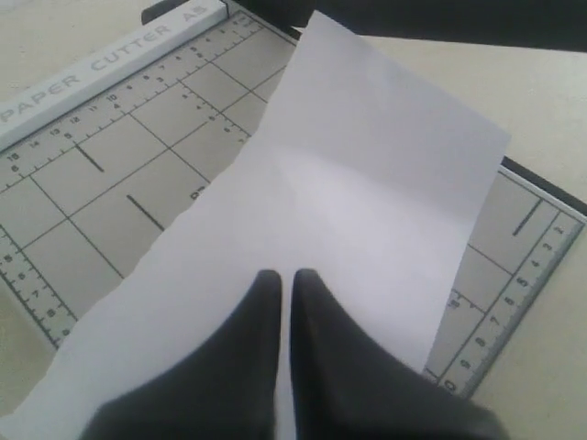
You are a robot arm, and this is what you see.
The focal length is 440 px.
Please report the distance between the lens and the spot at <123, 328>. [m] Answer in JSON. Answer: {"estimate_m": 0.153}
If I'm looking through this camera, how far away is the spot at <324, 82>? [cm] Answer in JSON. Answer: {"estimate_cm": 20.6}
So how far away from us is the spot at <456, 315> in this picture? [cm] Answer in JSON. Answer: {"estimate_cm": 15.6}
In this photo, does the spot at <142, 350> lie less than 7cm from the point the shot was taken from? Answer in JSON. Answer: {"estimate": false}
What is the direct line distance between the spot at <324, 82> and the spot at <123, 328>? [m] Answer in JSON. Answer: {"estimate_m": 0.134}
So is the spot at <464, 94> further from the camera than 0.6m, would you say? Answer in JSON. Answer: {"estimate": false}
